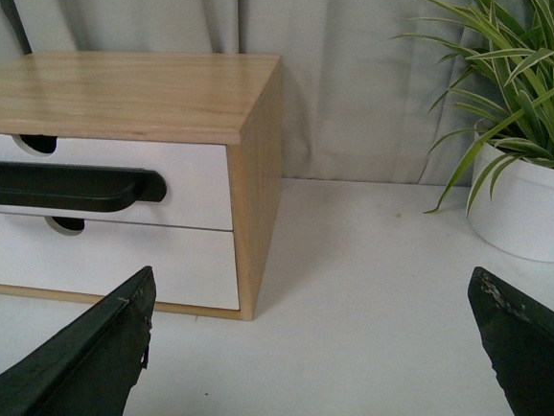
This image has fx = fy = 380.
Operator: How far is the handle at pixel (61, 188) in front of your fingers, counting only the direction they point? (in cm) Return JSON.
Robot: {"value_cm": 18.0}
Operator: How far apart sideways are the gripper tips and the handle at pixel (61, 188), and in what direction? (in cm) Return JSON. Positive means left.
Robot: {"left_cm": 17.3}
